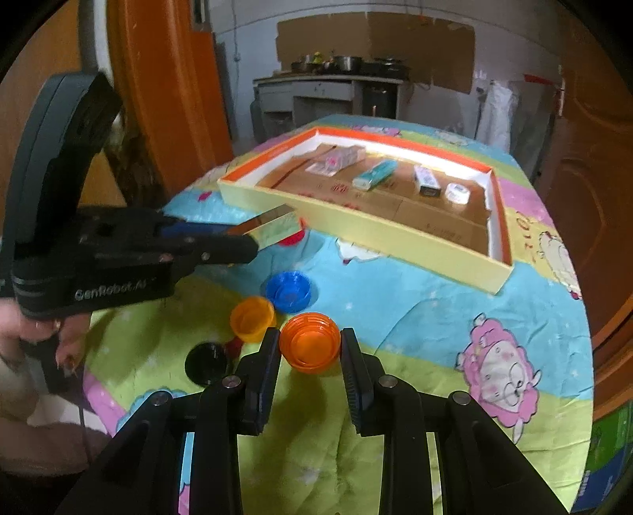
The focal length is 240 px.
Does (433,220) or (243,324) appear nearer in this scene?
(243,324)

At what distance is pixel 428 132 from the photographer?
47.3 centimetres

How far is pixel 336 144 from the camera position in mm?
376

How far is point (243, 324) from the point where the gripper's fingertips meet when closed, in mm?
52

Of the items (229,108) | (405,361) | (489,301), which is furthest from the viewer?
(229,108)

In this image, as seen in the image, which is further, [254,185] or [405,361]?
[254,185]

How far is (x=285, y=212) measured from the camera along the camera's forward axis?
6.59 inches

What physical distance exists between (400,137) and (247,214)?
0.376 meters

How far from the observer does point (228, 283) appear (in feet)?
0.619

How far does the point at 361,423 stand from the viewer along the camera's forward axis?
0.067m

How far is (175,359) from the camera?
0.471ft

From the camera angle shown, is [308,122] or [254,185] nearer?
[254,185]

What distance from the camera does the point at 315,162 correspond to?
1.053ft

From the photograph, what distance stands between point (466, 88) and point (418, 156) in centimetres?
190.8

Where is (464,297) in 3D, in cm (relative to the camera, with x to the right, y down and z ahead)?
(11.6, 2.0, 16.0)

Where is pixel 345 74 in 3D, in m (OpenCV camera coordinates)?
(0.232, -1.362, 1.273)

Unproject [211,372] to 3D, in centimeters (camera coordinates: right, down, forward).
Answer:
(-6.0, 6.0, 12.8)

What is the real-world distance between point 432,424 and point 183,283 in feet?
0.665

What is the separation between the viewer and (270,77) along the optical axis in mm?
1503

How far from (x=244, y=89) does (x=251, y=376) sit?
3002mm

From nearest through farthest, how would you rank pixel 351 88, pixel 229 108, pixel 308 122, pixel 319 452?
pixel 319 452, pixel 351 88, pixel 308 122, pixel 229 108

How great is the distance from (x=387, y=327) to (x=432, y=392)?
0.053 meters

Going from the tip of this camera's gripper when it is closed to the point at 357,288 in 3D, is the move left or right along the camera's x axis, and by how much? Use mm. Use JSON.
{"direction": "right", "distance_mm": 32}

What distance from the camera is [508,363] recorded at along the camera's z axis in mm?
120

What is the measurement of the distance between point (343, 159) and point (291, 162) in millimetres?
81

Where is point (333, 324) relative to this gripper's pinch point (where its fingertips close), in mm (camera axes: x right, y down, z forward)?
(9, -10, -11)

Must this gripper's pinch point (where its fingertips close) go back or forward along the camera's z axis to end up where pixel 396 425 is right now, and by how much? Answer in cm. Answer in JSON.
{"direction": "back", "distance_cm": 7.3}
